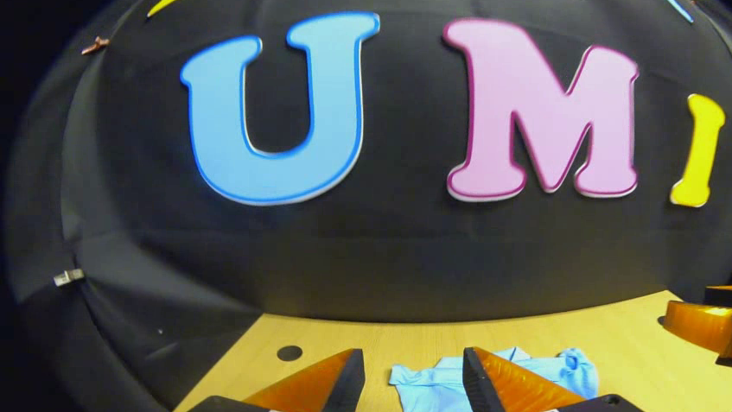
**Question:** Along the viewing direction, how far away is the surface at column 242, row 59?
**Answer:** 35.2 cm.

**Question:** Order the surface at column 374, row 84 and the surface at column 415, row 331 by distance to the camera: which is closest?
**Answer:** The surface at column 374, row 84.

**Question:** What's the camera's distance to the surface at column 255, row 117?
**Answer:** 37.3 cm.

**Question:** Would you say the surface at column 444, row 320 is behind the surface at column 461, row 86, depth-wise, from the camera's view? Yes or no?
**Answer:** Yes.

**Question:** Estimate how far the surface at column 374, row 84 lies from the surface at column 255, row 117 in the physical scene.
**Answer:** 18.1 cm.

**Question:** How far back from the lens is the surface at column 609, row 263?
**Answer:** 35.2 cm.

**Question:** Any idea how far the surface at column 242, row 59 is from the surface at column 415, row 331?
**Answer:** 64.9 cm.

